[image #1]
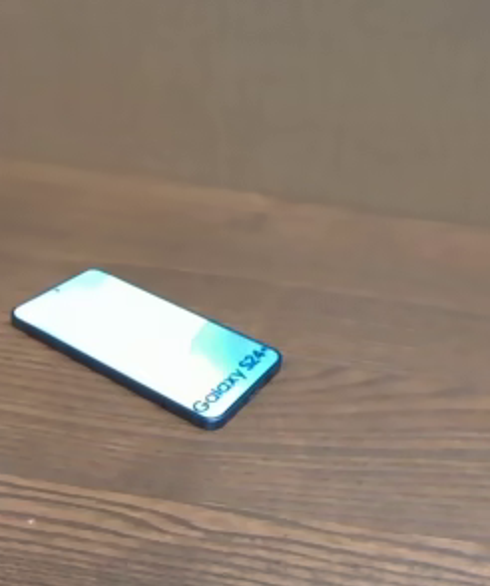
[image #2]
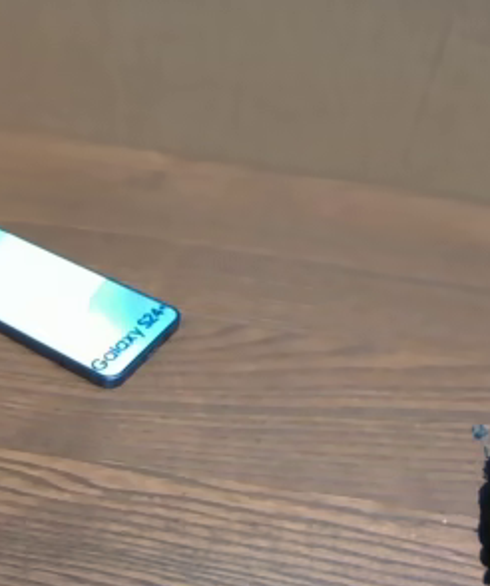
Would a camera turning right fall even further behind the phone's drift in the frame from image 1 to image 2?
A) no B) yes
B
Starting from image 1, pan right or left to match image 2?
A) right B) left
A
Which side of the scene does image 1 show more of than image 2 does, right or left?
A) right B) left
B
